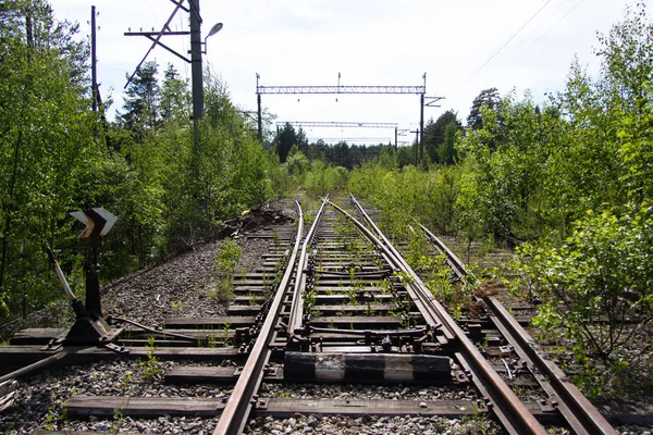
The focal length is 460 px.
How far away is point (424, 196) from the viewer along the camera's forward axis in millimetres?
13656

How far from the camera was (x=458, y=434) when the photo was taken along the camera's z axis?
2.77 metres

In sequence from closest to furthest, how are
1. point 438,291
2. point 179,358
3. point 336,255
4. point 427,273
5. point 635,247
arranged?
1. point 635,247
2. point 179,358
3. point 438,291
4. point 427,273
5. point 336,255

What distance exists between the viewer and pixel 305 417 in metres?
3.00

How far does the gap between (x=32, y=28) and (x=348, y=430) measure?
459 inches

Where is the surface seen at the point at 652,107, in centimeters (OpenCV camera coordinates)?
(275, -93, 392)

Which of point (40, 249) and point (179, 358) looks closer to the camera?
point (179, 358)

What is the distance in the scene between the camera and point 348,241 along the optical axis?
9500 millimetres

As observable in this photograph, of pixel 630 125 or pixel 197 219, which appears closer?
pixel 630 125

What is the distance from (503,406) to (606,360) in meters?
1.39

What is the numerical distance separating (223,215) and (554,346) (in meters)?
11.7

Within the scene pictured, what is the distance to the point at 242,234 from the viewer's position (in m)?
12.0

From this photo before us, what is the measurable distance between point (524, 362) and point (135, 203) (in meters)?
11.4

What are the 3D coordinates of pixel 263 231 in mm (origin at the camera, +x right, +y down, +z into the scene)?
(-1666, 362, 12344)

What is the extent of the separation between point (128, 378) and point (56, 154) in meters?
5.84

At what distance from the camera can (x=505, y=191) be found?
29.5 feet

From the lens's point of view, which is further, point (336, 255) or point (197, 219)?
point (197, 219)

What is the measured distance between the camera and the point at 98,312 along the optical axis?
4547 mm

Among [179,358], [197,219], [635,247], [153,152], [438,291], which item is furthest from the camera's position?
[153,152]

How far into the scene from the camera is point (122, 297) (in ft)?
21.4

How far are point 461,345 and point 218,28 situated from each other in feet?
40.7

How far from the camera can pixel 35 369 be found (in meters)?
3.73

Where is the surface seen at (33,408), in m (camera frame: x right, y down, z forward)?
(-2.05, 1.33, 3.24)
